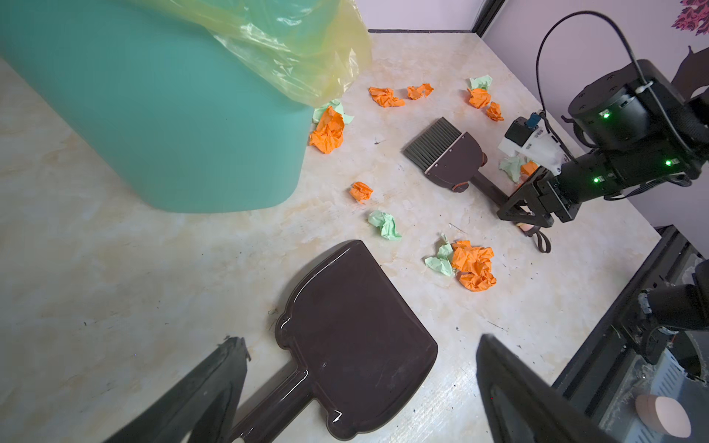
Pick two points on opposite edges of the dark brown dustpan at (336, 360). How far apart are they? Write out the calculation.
True span ~ 16.0 cm
Edges: (275, 330), (410, 396)
Span in the image = sqrt((410 - 275)**2 + (396 - 330)**2) = 150 px
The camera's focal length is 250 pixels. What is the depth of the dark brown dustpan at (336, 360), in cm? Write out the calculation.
Distance from the camera = focal length * true span / span in the image = 250 * 16.0 / 150 = 26.7 cm
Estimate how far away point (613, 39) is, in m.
0.591
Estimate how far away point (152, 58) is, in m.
0.129
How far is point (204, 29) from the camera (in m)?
0.121
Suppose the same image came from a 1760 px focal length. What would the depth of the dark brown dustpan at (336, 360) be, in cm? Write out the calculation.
Distance from the camera = focal length * true span / span in the image = 1760 * 16.0 / 150 = 187.7 cm
